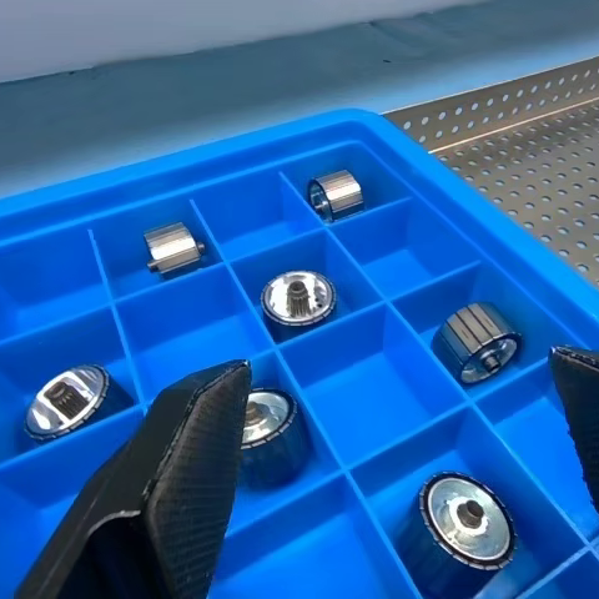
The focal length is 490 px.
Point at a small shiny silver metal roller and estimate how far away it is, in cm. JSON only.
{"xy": [476, 342], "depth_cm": 19.8}
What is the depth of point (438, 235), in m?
0.245
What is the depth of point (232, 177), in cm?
25.7
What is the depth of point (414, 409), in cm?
21.1
